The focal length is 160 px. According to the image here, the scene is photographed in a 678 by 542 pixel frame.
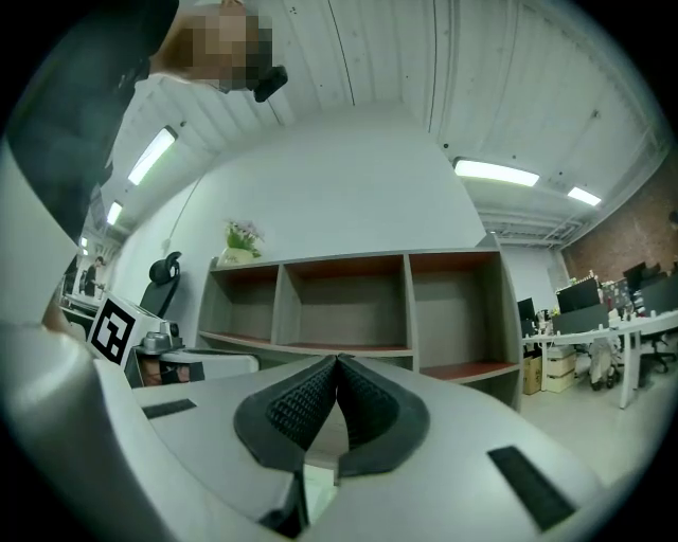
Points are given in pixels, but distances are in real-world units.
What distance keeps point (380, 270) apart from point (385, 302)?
0.093m

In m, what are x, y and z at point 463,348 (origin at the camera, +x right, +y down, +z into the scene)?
(0.339, 0.205, 0.350)

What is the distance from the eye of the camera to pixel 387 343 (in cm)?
40.5

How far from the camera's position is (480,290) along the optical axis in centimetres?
38.2

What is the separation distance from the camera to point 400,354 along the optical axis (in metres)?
0.278

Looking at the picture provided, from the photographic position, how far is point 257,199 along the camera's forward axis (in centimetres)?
73.5

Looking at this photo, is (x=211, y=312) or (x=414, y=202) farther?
(x=414, y=202)

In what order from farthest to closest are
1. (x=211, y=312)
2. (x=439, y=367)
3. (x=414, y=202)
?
(x=414, y=202) > (x=211, y=312) > (x=439, y=367)

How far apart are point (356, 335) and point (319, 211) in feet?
1.564

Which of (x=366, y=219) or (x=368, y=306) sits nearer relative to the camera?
(x=368, y=306)

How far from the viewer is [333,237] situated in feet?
1.814

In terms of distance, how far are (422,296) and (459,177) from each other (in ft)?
1.955

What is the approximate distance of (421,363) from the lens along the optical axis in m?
0.365

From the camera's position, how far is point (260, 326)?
49.5 centimetres

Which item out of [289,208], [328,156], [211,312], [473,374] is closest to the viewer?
[473,374]

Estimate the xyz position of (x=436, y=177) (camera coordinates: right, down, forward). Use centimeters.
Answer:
(42.2, -42.1, 56.9)

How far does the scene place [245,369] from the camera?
0.470 ft

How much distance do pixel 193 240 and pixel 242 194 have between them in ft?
1.381

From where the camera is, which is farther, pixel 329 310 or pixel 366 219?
pixel 366 219

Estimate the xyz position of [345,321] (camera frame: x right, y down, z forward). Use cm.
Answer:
(1.8, 13.6, 44.8)

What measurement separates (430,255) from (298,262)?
1.056ft

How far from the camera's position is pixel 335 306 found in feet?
1.541

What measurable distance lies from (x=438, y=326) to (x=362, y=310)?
0.216 m
